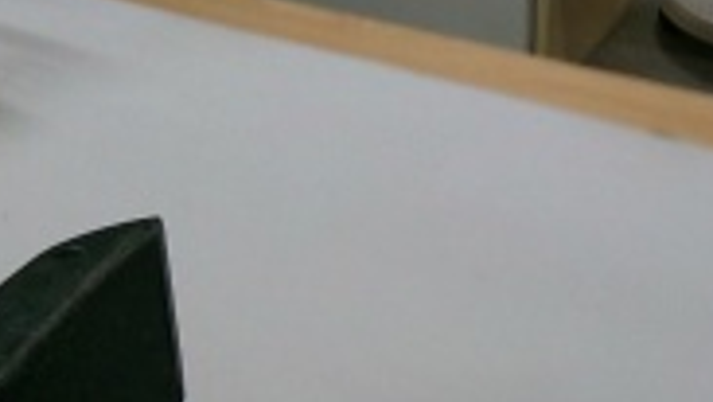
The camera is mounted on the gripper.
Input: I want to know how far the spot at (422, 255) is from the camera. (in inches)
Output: 14.9 inches
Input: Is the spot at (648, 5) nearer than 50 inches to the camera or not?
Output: no
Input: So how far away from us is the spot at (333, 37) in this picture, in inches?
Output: 24.6 inches
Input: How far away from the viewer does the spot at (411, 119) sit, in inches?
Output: 18.8 inches
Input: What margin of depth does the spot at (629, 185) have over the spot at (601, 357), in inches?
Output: 3.6 inches
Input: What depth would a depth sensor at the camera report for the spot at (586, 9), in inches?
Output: 68.4 inches
